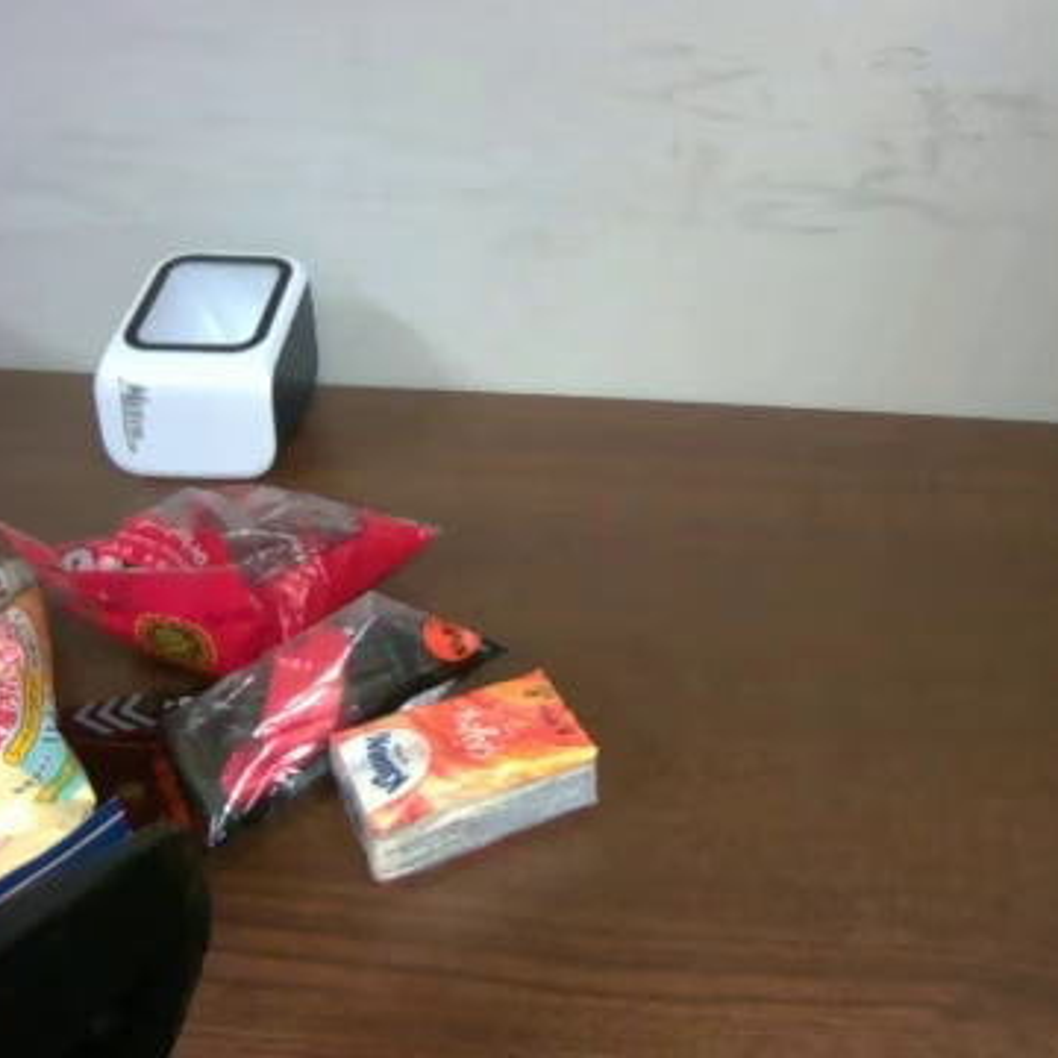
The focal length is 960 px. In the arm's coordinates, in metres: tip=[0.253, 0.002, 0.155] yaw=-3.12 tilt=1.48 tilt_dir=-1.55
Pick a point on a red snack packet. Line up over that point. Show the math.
Red snack packet: at (224, 568)
Spot straight below the gripper: below the picture
Gap right in the picture ~ -0.166 m
Gap up in the picture ~ 0.240 m
Picture right, in the arm's axes = (cos(yaw), sin(yaw)) = (cos(-3.12), sin(-3.12)) = (-1.000, -0.022)
Picture up, in the arm's axes = (-sin(yaw), cos(yaw)) = (0.022, -1.000)
Move = gap right * picture right + gap up * picture up = -0.166 * (-1.000, -0.022) + 0.240 * (0.022, -1.000) = (0.171, -0.236) m
Target = tip + move = (0.253, 0.002) + (0.171, -0.236) = (0.424, -0.234) m
Distance to move = sqrt(0.171**2 + (-0.236)**2) = 0.291 m
Lined up to begin with (within 0.02 m)? 0.291 >= 0.02, so no
